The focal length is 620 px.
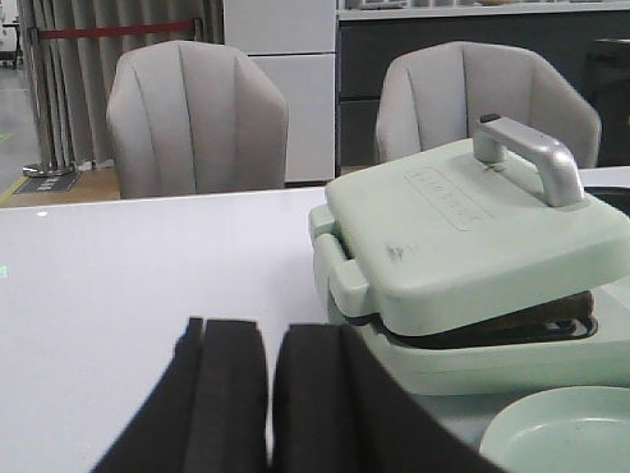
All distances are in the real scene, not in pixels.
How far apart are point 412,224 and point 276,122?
1272 millimetres

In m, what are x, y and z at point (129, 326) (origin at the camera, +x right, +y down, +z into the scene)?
(-0.162, 0.079, 0.543)

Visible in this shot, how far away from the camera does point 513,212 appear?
435 millimetres

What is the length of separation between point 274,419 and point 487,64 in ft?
4.75

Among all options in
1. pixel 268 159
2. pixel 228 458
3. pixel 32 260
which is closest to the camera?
pixel 228 458

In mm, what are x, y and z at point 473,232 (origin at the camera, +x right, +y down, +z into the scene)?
(105, -3, 426)

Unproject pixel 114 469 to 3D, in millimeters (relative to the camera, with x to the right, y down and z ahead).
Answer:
(-23, 27, 73)

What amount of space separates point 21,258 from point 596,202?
1.892 ft

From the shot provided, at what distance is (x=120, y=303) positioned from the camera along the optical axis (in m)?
0.58

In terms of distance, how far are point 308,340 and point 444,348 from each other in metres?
0.30

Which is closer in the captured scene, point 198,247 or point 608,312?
point 608,312

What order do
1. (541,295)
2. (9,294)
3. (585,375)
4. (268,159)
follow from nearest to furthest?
(541,295), (585,375), (9,294), (268,159)

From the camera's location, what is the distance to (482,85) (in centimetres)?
142.9

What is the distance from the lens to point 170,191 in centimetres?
170.6

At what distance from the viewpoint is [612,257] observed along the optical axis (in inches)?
15.28

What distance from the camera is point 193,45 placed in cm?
174.3

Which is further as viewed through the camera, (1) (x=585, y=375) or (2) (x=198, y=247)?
(2) (x=198, y=247)

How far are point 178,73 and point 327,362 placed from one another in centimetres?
170.4

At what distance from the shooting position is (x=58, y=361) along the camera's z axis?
1.615 ft

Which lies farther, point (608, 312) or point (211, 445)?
point (608, 312)

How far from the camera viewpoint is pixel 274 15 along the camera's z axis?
124.26 inches

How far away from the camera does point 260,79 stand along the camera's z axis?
1702mm

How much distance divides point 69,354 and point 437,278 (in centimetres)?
30.2
